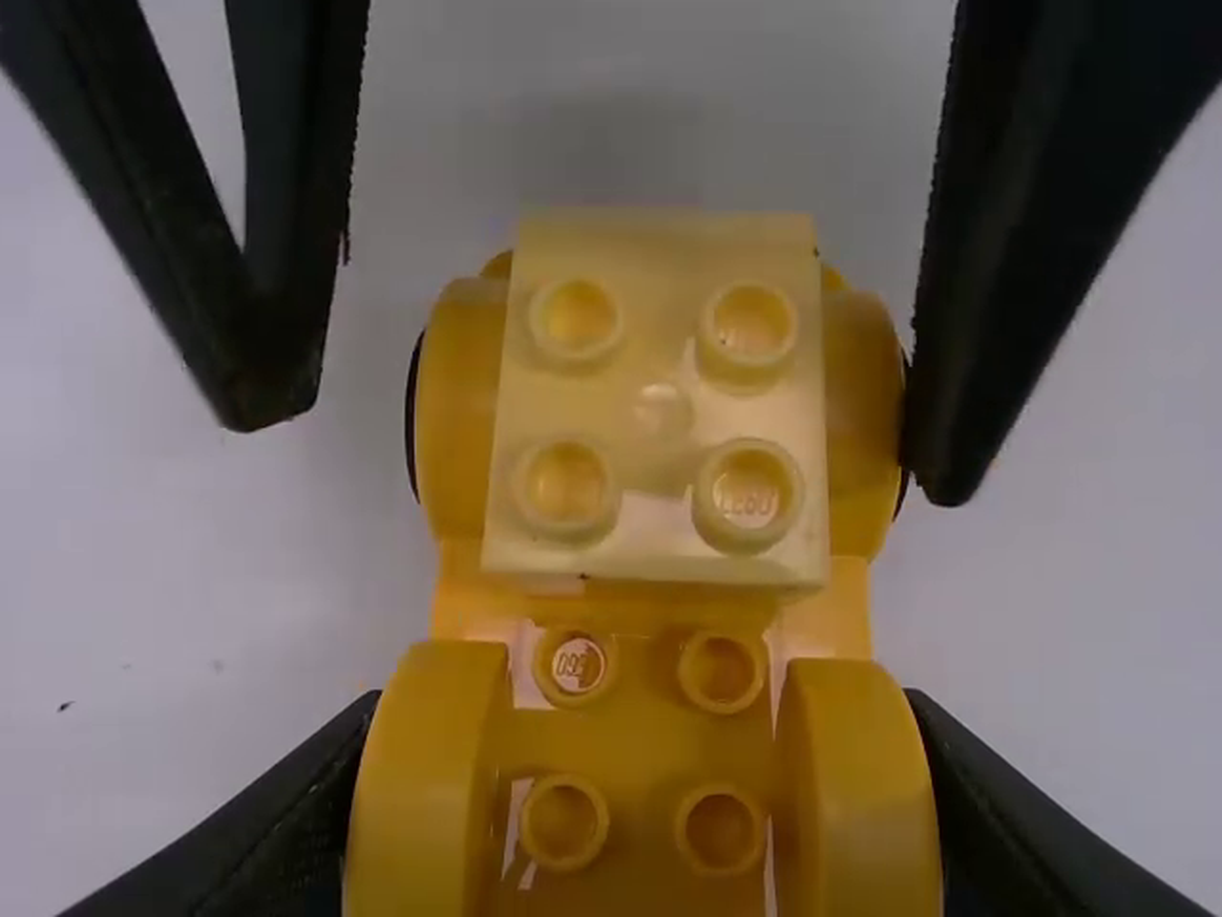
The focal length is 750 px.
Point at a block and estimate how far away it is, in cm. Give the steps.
Pixel: (659, 449)
Edge pixels: (498, 391), (821, 401)
Size in the image = √((821 - 498)² + (401 - 391)²) = 323 px
Actual size ≈ 3.2 cm
Distance = focal length × actual size / size in the image = 750 × 3.2 / 323 = 7.4 cm
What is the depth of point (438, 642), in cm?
8.5
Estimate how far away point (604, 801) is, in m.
0.07
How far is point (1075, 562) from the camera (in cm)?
10.7
